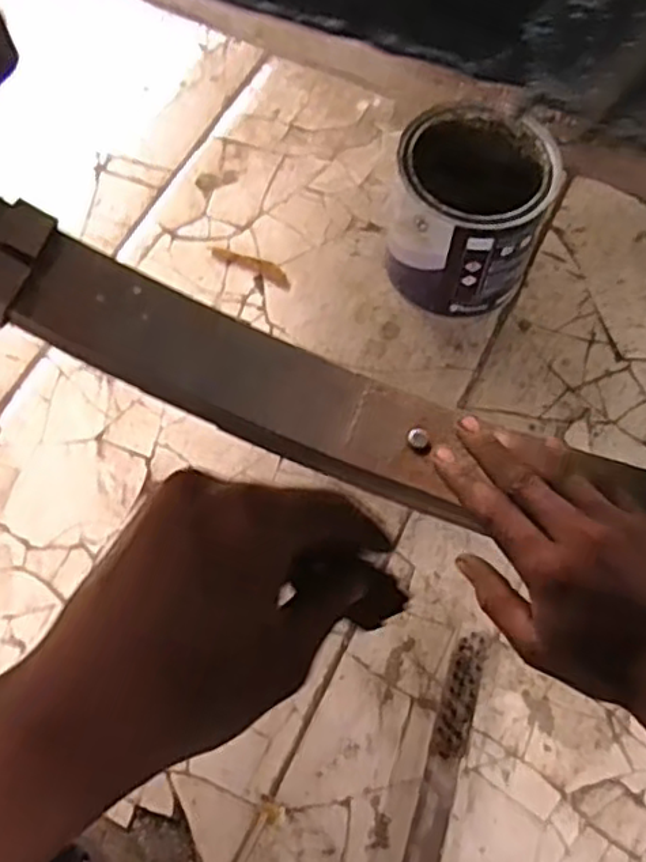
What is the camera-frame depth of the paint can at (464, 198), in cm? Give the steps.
Edges: (475, 105), (475, 316)
True size across the line of sight ~ 21.3 cm
Apparent size = 316 - 105 = 211 px
Focal length ~ 790 px
Distance = focal length * true size / apparent size = 790 * 21.3 / 211 = 79.7 cm
